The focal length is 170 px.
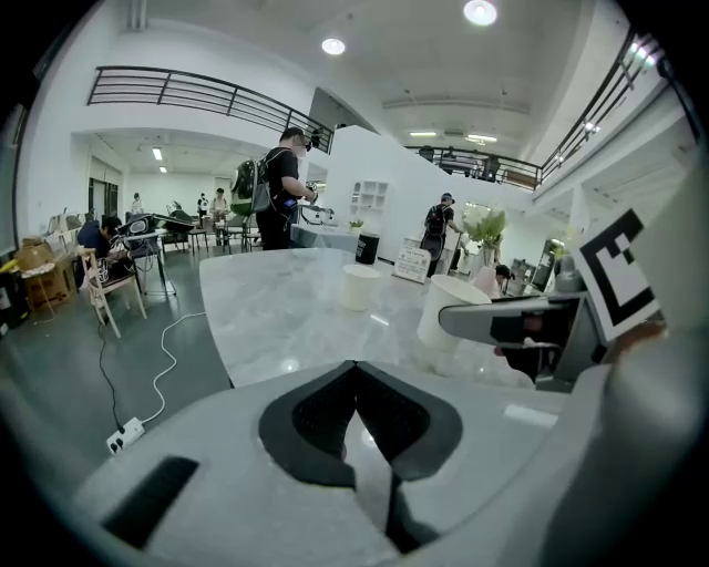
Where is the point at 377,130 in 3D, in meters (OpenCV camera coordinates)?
(0.801, -5.392, 4.824)

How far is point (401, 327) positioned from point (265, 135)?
4.68 metres

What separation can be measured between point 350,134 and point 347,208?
85.69 inches

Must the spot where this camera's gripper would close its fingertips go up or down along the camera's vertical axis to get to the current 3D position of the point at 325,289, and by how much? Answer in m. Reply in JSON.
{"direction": "up", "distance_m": 0.030}

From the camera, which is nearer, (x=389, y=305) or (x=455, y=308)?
(x=455, y=308)

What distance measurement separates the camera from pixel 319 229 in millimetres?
1527

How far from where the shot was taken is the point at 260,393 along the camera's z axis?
6.1cm

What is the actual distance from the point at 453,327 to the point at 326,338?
166 mm

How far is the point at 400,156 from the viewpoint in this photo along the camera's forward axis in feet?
10.70

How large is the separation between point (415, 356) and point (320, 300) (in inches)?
7.94

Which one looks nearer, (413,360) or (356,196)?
(413,360)

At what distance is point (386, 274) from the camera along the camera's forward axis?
0.59 metres

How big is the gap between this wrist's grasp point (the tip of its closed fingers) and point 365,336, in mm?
145

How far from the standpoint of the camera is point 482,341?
110 mm

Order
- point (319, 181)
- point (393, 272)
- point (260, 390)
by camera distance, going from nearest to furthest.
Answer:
1. point (260, 390)
2. point (393, 272)
3. point (319, 181)

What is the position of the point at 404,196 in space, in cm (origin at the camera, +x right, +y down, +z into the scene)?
(109.5, -182.3, 337.8)

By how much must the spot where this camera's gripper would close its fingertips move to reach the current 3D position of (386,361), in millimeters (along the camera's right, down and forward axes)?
(33, 56, 98)

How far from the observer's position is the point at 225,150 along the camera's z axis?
2.67m

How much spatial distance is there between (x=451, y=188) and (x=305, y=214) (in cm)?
325.5

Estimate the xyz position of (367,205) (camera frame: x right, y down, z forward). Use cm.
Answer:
(29.2, -176.7, 379.0)

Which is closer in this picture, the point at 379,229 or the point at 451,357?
the point at 451,357

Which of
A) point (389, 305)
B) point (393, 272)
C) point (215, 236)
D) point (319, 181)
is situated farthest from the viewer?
point (319, 181)

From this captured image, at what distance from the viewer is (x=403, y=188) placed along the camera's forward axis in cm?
335.7

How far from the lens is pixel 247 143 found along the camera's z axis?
264.4 cm

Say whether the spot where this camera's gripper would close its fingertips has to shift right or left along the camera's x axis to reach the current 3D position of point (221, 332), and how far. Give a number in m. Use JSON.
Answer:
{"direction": "left", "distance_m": 0.191}

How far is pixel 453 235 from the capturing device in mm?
3119

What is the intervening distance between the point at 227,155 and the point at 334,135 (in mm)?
2951
